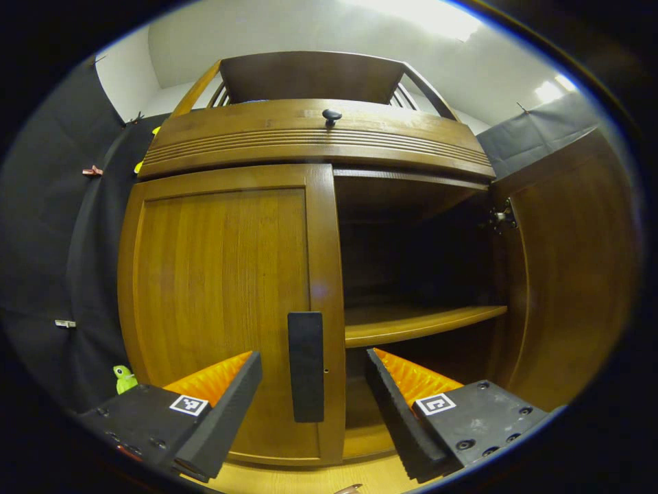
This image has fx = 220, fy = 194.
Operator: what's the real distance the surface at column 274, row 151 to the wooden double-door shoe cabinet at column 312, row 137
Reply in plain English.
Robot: The straight-line distance between the surface at column 274, row 151 and the wooden double-door shoe cabinet at column 312, row 137 is 53 millimeters.
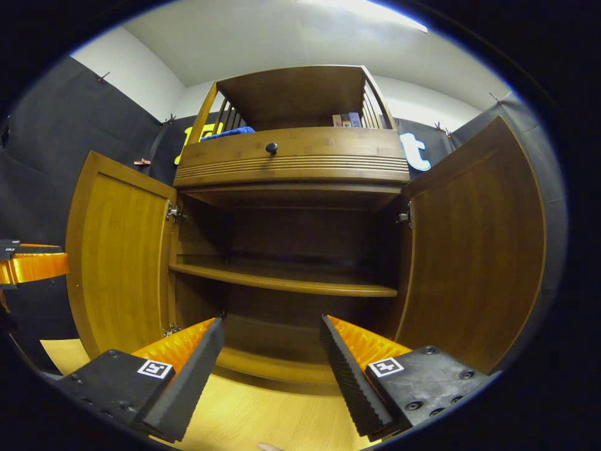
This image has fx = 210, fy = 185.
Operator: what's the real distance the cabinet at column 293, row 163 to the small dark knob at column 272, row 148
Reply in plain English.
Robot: The straight-line distance between the cabinet at column 293, row 163 and the small dark knob at column 272, row 148 is 62 millimeters.
